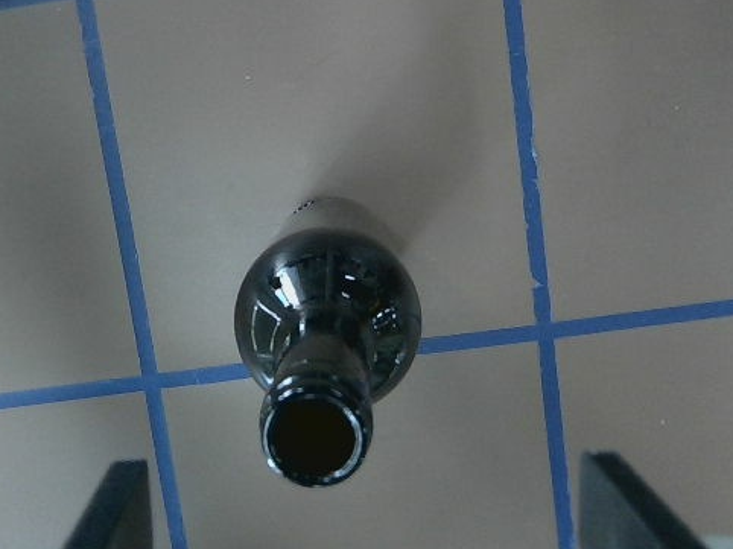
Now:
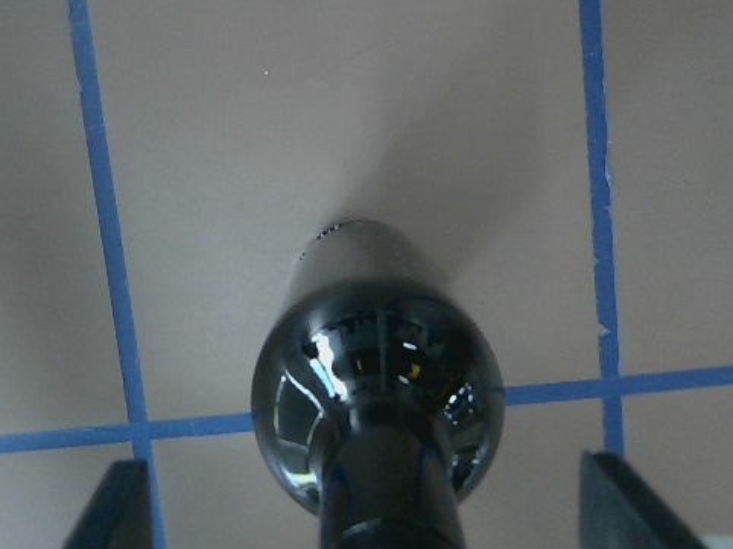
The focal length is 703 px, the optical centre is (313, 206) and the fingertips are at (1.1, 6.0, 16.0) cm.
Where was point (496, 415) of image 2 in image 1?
[414, 331]
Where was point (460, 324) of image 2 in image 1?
[391, 264]
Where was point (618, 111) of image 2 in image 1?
[540, 101]
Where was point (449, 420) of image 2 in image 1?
[374, 330]
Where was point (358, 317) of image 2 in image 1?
[312, 257]
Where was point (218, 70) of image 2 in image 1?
[208, 77]
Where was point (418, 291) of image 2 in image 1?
[364, 240]
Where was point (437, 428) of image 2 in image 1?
[364, 332]
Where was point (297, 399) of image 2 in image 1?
[264, 319]
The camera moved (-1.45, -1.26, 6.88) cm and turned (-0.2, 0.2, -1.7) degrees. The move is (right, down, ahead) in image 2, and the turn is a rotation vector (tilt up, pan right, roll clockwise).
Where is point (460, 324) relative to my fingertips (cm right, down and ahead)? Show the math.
In image 1: (391, 264)
Lens distortion: small
Corrected for the turn = (391, 264) rotated by (0.2, -0.2, 1.7) degrees = (387, 264)
Parallax in x = 387 - 460 = -73 px
Pixels from centre = 387 - 313 = 74 px
Depth = (focal length * move right - pixels from centre * move ahead) / parallax = (703 * (-1.45) - 74 * 6.88) / (-73) = (-1019.35 - 509.12) / (-73) = -1528.47 / (-73) = 20.9 cm
Right of the camera = (x - centre x) * depth / focal length = (460 - 313) * 20.9 / 703 = 4.4 cm
Down from the camera = (y - centre y) * depth / focal length = (324 - 206) * 20.9 / 703 = 3.5 cm
Offset = (right, down, depth) - fingertips = (4.4, 3.5, 20.9) - (1.1, 6.0, 16.0) = (3.3, -2.5, 4.9) cm
Between the fingers? no
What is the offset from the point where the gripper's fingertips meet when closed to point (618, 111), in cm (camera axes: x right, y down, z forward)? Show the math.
In image 1: (540, 101)
Lens distortion: small
Corrected for the turn = (540, 101) rotated by (0.2, -0.2, 1.7) degrees = (540, 105)
Parallax in x = 540 - 618 = -78 px
Pixels from centre = 540 - 313 = 227 px
Depth = (focal length * move right - pixels from centre * move ahead) / parallax = (703 * (-1.45) - 227 * 6.88) / (-78) = (-1019.35 - 1561.76) / (-78) = -2581.11 / (-78) = 33.1 cm
Right of the camera = (x - centre x) * depth / focal length = (618 - 313) * 33.1 / 703 = 14.4 cm
Down from the camera = (y - centre y) * depth / focal length = (111 - 206) * 33.1 / 703 = -4.5 cm
Offset = (right, down, depth) - fingertips = (14.4, -4.5, 33.1) - (1.1, 6.0, 16.0) = (13.3, -10.5, 17.1) cm
Between the fingers? no
